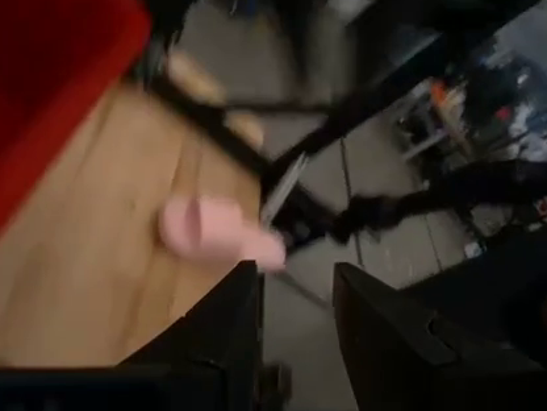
The width of the pink slide is 3.8 inches.
The camera depth at the pink slide is 23.9 inches.
